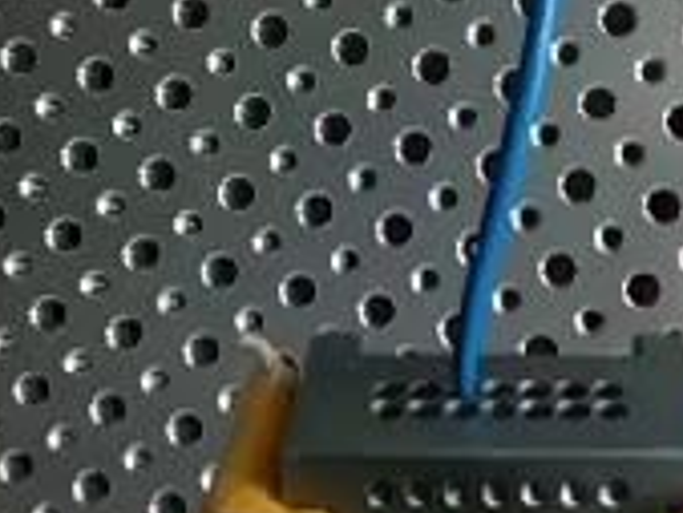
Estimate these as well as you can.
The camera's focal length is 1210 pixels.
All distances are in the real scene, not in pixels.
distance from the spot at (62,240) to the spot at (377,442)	209 millimetres
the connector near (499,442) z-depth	118 millimetres
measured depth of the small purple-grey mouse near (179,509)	Can't see any small purple-grey mouse
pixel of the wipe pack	No wipe pack in view
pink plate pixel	No pink plate in this image
